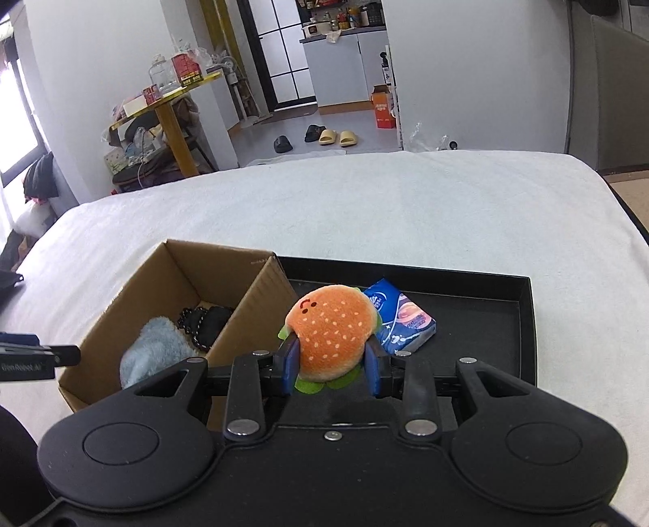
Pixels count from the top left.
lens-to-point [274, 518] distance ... 3.4 cm
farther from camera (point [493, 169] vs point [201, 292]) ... point [493, 169]
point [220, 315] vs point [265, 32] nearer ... point [220, 315]
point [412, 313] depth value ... 26.9 cm
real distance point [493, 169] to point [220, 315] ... 51.3 cm
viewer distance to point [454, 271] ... 28.2 cm
